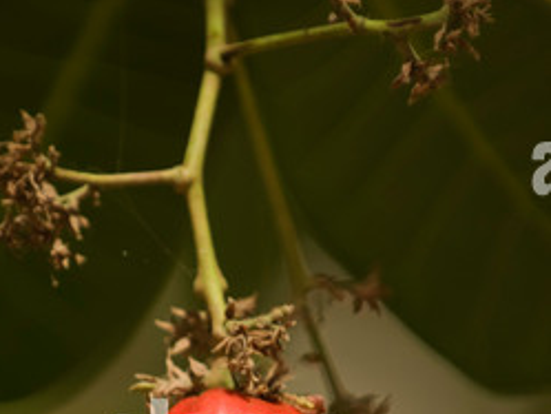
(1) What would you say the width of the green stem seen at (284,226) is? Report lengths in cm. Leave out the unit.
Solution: 0.3
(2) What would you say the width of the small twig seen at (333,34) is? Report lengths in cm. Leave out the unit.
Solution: 0.4
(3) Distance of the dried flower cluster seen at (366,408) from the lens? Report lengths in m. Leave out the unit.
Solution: 0.525
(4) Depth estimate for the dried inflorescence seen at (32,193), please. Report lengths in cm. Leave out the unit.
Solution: 53.3
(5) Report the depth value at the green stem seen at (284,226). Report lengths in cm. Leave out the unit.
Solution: 55.5
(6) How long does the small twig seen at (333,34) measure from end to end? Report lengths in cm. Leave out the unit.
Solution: 5.2
